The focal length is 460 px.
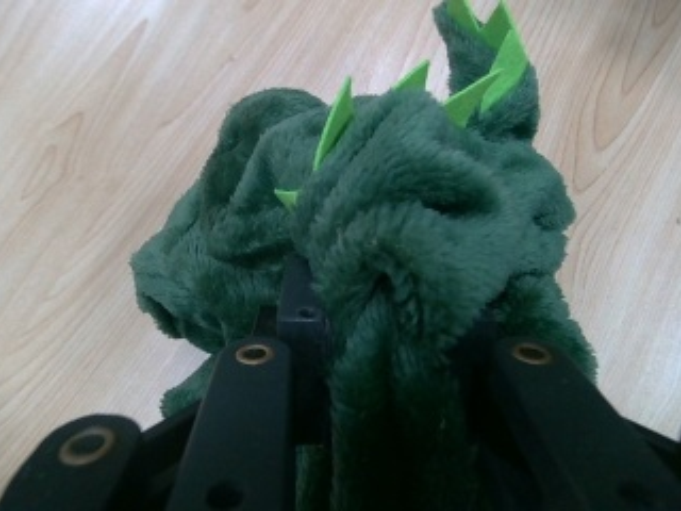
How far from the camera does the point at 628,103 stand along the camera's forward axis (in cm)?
26.4

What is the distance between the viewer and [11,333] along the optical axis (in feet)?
0.786

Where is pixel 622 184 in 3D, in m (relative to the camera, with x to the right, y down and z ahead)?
(0.151, -0.038, 0.254)

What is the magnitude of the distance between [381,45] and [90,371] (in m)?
0.245

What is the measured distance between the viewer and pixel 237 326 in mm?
114

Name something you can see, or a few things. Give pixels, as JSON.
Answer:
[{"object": "plush toy", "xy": [401, 201]}]

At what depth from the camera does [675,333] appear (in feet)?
0.778

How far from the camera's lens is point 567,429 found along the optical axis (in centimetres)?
5.8

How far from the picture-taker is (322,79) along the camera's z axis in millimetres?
269

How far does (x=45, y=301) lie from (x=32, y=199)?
0.061 metres

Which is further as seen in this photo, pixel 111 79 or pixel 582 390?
pixel 111 79

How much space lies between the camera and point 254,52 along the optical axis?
0.899 feet

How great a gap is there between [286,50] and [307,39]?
0.047 feet

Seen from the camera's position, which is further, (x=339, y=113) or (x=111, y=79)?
(x=111, y=79)

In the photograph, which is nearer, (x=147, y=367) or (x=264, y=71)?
(x=147, y=367)

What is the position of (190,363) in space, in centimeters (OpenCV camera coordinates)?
(-7.8, 5.6, 23.6)

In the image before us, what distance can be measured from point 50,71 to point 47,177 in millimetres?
70

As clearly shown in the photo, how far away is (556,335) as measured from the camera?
92mm
